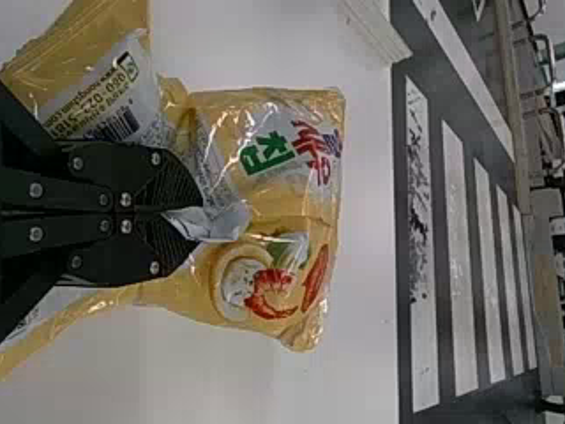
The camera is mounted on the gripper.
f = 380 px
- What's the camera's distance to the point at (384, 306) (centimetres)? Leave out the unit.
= 54
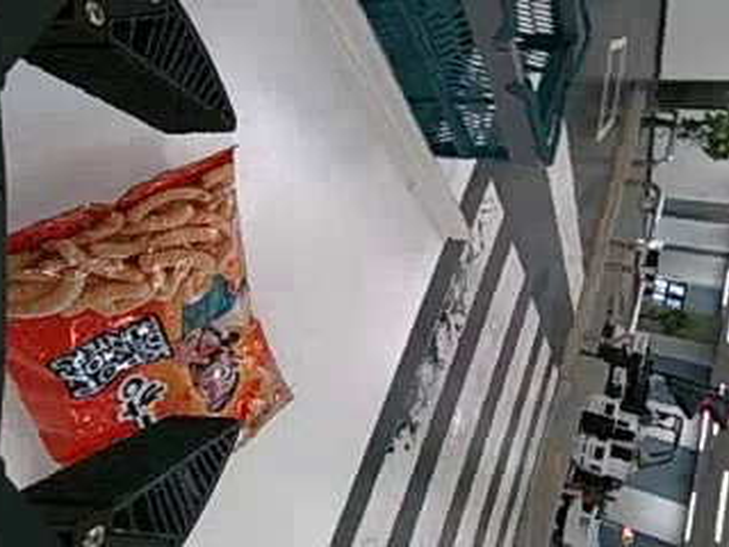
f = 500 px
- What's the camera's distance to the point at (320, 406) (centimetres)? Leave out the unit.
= 53
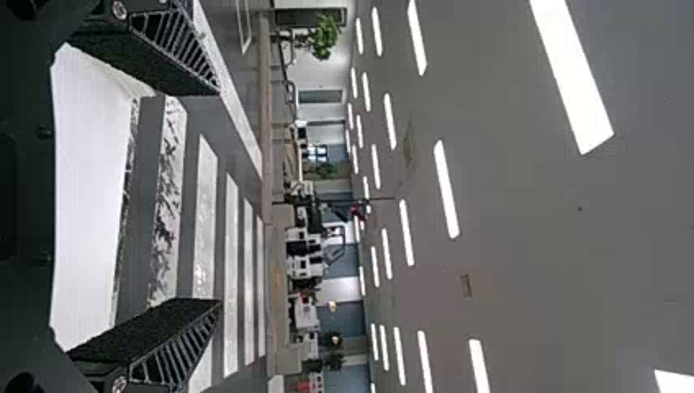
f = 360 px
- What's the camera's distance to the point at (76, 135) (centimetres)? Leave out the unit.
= 51
